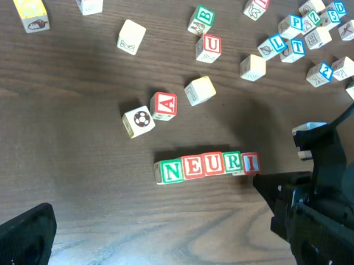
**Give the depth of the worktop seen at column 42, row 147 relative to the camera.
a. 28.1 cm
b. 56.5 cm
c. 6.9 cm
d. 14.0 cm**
a

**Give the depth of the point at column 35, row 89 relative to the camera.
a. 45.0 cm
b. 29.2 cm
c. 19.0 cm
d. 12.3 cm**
b

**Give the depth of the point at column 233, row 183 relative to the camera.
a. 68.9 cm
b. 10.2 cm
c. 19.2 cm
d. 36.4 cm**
d

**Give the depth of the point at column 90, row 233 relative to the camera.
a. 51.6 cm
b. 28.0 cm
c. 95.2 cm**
b

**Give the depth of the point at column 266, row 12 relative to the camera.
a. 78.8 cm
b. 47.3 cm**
b

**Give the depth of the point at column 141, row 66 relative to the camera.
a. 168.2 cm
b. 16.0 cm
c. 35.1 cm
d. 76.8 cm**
c

